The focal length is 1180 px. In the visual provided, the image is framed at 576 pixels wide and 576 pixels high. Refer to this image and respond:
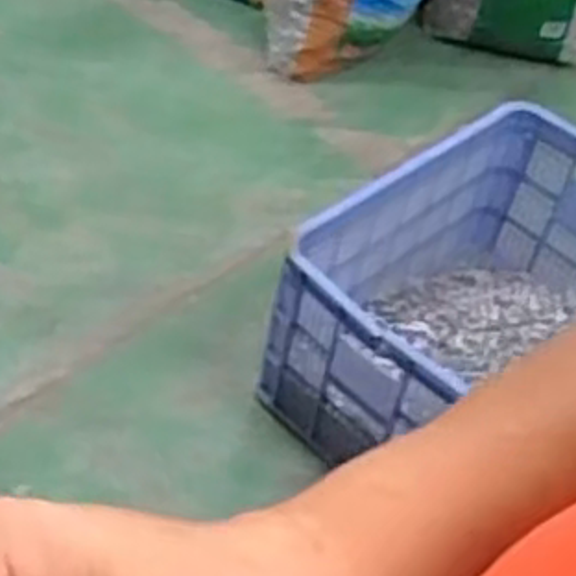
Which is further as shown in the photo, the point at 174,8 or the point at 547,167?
the point at 174,8

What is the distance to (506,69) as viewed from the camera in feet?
7.190

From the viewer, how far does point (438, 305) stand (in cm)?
168.0

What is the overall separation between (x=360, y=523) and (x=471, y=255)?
158.8 centimetres

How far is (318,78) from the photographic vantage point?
7.113ft

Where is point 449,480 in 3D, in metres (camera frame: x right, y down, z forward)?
(0.040, 0.048, 0.305)

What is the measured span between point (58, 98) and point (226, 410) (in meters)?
0.732

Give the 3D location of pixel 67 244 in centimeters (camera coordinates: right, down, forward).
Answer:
(-35.2, -6.9, 186.7)

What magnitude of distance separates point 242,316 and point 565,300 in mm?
457

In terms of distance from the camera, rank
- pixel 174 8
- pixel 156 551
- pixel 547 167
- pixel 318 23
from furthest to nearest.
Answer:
pixel 174 8, pixel 318 23, pixel 547 167, pixel 156 551

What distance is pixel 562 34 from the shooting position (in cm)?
213.5

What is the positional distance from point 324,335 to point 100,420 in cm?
34.4

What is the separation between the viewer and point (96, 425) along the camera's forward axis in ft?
5.221

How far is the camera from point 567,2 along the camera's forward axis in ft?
6.709

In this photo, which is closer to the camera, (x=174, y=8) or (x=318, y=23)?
(x=318, y=23)

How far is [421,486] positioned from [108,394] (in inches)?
53.72

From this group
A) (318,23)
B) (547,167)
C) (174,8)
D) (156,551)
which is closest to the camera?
(156,551)

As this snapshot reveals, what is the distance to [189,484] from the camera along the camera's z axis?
1.519m

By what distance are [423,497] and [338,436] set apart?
1.280 m

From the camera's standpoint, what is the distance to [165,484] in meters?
1.512

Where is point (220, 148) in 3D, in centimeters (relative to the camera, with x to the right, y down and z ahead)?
(-11.8, -24.4, 206.0)

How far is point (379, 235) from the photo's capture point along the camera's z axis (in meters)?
1.658
